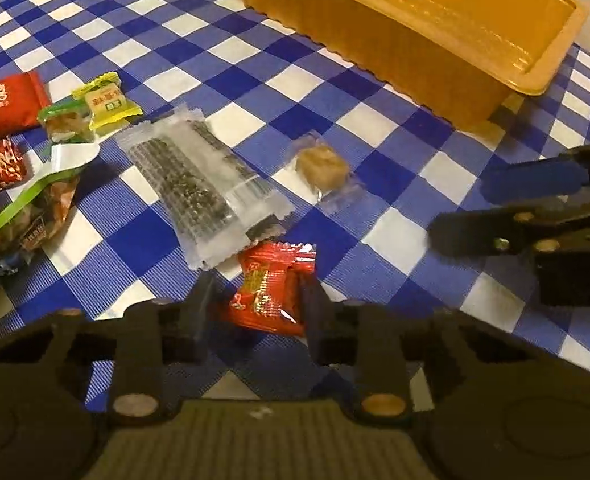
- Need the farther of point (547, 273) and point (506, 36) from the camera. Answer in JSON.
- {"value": "point (506, 36)"}
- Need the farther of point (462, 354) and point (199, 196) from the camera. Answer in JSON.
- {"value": "point (199, 196)"}
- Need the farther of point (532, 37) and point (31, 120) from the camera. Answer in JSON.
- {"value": "point (532, 37)"}
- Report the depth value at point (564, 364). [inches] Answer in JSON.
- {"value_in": 2.7}
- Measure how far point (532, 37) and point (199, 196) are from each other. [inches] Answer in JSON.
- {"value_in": 12.6}
